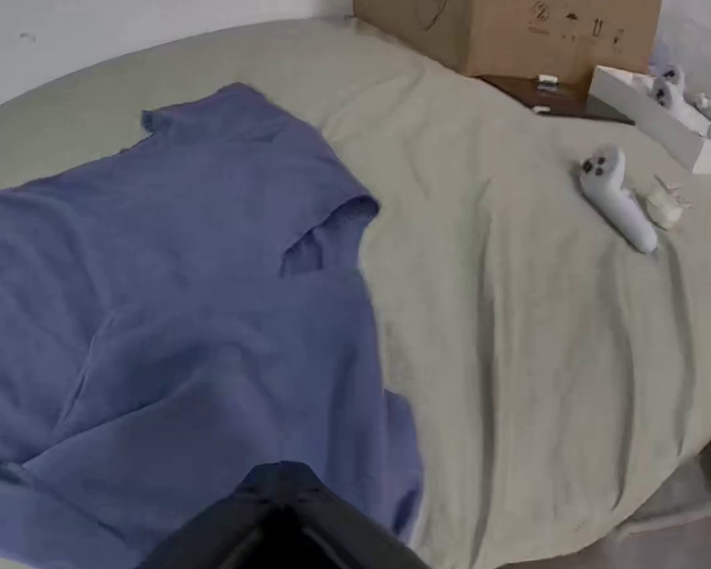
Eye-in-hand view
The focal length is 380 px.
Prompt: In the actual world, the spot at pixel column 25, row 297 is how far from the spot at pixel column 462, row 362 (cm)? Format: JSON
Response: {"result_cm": 34}

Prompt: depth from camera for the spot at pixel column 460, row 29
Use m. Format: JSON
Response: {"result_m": 0.56}

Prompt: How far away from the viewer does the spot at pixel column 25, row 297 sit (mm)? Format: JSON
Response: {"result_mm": 227}

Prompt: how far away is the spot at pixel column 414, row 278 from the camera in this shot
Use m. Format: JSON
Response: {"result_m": 0.27}

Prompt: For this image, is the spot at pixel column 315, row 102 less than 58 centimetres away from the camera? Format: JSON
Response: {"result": true}

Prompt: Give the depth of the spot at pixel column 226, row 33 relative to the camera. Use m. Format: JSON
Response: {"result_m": 0.82}

